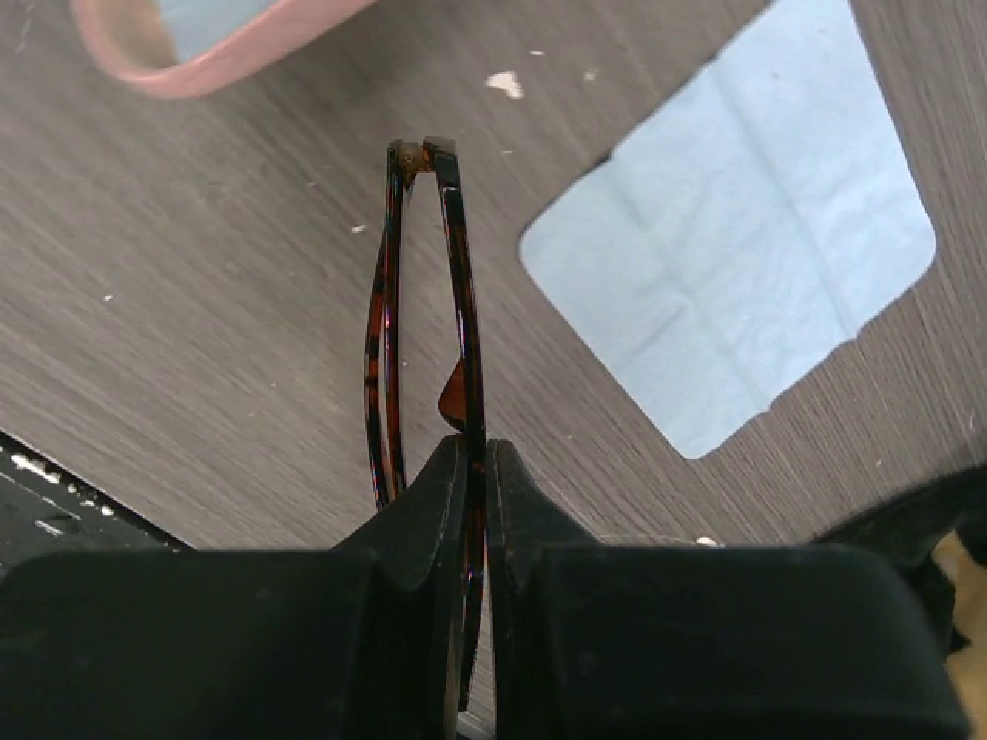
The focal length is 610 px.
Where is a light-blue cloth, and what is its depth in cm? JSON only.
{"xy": [751, 224], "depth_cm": 22.3}
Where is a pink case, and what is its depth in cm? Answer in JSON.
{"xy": [286, 26], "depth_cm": 12.1}
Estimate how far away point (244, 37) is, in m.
0.119
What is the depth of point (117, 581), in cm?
3.3
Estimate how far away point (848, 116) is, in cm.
21.3
